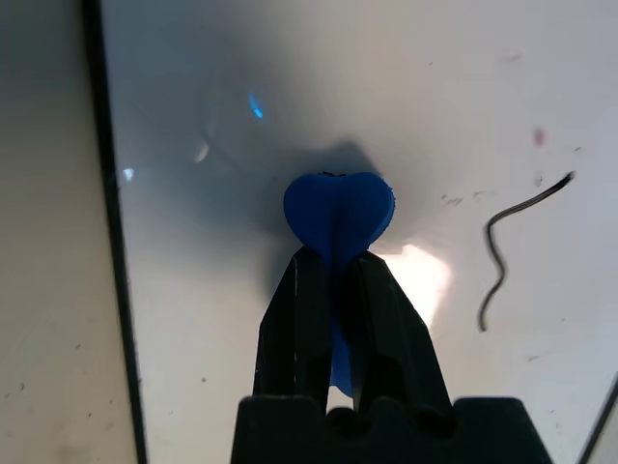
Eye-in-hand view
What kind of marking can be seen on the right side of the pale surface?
There is a thin, dark, wavy line there.

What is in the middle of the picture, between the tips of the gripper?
It is a blue object with a rounded, heart-like outline at its top end.

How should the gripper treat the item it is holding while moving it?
Keep a steady, gentle grip so that it doesn't slip or twist out of the fingers.

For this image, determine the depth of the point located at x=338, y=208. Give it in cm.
11.3

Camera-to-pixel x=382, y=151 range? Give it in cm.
11.8

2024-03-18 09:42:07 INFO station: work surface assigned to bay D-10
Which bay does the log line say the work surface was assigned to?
Bay D-10

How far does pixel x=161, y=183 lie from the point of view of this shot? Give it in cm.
11.9

